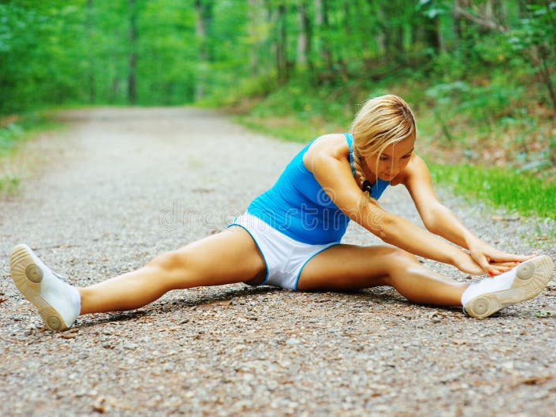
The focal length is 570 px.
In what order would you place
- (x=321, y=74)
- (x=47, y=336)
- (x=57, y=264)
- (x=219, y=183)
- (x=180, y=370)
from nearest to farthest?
(x=180, y=370) < (x=47, y=336) < (x=57, y=264) < (x=219, y=183) < (x=321, y=74)

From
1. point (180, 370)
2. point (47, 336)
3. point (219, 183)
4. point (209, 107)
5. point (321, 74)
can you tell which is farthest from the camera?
point (209, 107)

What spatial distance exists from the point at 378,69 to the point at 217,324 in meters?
14.6

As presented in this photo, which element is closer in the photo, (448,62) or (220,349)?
(220,349)

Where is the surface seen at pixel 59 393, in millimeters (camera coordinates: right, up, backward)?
(-785, -662, -2054)

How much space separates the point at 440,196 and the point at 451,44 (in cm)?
917

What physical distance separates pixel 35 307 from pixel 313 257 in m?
1.44

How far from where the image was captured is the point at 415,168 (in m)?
3.17

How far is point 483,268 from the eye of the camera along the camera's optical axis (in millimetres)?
2651

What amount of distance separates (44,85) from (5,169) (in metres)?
17.3

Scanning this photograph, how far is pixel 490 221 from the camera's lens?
5.06 meters

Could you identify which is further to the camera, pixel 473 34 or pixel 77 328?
pixel 473 34

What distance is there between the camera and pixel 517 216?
16.5ft

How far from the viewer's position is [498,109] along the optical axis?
9901mm

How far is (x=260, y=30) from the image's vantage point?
64.8 feet

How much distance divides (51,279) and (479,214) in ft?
13.2

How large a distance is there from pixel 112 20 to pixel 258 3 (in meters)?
13.9

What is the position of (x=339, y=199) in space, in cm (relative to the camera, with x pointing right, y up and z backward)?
(31, 5, -286)

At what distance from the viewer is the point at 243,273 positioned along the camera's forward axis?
10.2 feet

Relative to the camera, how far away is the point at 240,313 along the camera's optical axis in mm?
2890

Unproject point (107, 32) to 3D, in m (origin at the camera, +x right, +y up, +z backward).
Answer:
(-11.25, 11.62, -37.84)

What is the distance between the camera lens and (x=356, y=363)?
2.20 metres

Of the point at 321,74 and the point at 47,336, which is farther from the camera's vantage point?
the point at 321,74
